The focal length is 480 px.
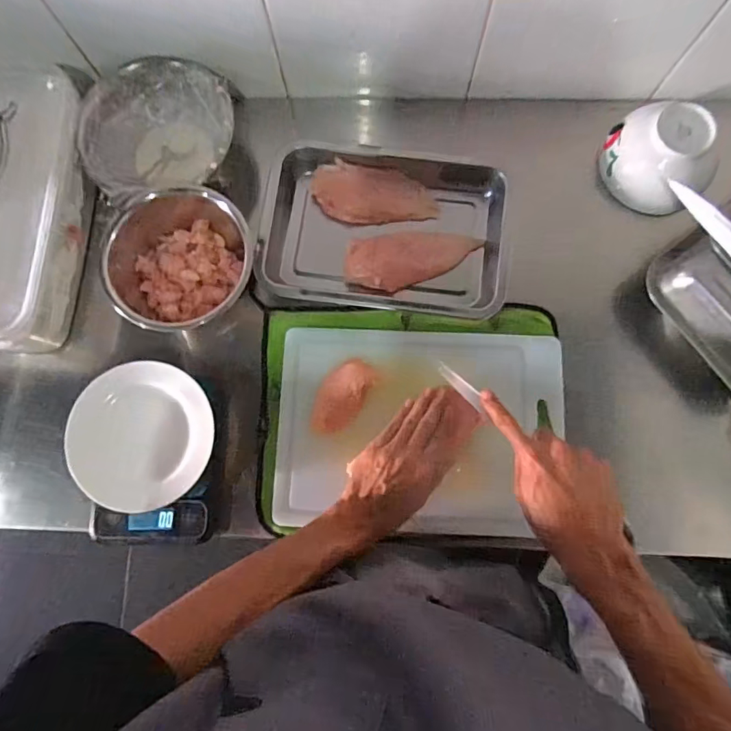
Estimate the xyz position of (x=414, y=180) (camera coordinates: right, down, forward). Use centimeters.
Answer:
(6.5, -24.5, 63.3)

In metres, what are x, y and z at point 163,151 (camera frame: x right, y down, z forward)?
(-0.272, -0.289, 0.645)

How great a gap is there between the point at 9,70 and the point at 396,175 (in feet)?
1.556

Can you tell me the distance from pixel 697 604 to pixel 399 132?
3.281 ft

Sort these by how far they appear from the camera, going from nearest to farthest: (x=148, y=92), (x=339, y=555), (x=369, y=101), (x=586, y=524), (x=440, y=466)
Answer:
1. (x=586, y=524)
2. (x=339, y=555)
3. (x=440, y=466)
4. (x=148, y=92)
5. (x=369, y=101)

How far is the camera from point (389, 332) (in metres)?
0.619

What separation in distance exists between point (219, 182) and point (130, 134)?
134 mm

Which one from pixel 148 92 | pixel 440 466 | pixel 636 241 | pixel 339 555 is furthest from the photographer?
pixel 636 241

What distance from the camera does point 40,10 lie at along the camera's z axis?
541mm

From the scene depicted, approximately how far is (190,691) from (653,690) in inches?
12.77

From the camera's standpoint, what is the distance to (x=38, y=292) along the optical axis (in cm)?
55.1

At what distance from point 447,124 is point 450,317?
38.9 cm

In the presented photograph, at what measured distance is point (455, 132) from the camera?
80.2cm

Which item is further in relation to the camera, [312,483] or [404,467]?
[312,483]

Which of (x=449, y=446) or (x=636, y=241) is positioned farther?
(x=636, y=241)

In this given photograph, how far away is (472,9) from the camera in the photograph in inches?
27.62

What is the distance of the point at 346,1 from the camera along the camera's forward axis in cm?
69.0

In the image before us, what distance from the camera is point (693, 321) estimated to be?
1.808 ft

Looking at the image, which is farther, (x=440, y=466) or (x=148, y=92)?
(x=148, y=92)

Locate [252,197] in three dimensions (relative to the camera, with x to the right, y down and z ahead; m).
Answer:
(-0.176, -0.261, 0.743)

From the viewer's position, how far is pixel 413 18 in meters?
0.712

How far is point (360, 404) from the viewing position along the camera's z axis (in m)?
0.581

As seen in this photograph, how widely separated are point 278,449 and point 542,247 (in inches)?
21.89
